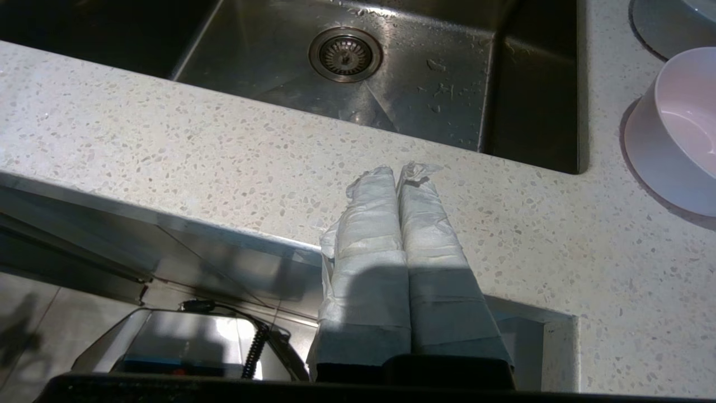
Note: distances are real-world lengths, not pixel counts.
[INFO] point-to-point distance the point at (x=312, y=80)–the point at (x=604, y=193): 41.6 cm.
[INFO] sensor-to-point at (x=604, y=193) distance: 24.6 cm.
[INFO] sensor-to-point at (x=472, y=73) distance: 54.7 cm.
[INFO] closer to camera (the point at (x=85, y=174) vs the point at (x=312, y=80)): The point at (x=85, y=174).
[INFO] viewer distance to the point at (x=507, y=318): 24.4 cm.
[INFO] the point at (x=158, y=101) depth: 25.2 cm.
